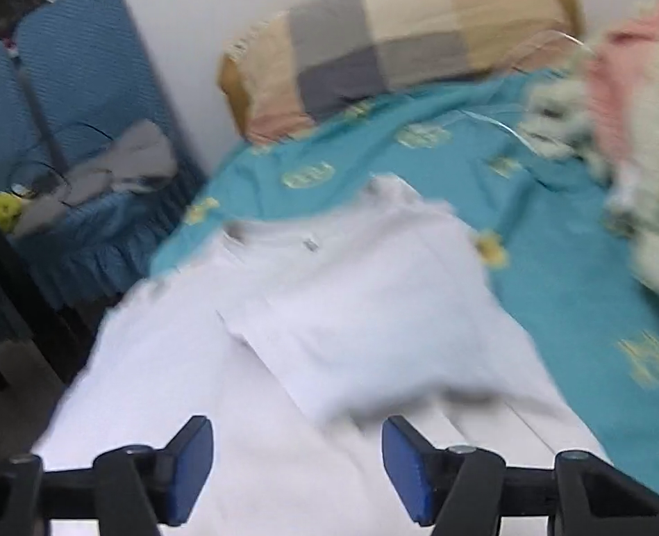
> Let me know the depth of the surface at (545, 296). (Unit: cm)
Approximately 42.2 cm
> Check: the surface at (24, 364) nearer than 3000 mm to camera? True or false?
True
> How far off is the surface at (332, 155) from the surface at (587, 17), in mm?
Approximately 796 mm
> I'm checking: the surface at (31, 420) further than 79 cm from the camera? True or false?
True
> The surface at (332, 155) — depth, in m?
Approximately 0.829 m
